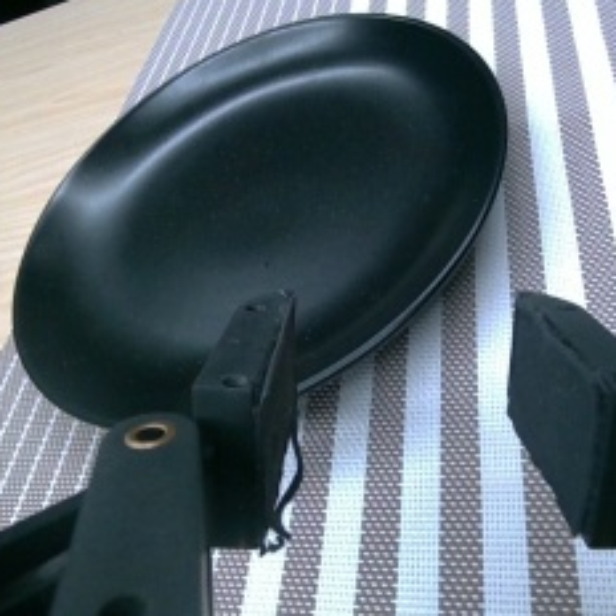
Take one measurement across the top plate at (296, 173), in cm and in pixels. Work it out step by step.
Actual size ~ 20.2 cm
Edges: (25, 368), (491, 77)
Size in the image = sqrt((491 - 25)**2 + (368 - 77)**2) = 549 px
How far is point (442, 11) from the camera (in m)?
0.298
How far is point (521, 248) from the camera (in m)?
0.199
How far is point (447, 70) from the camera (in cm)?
23.5
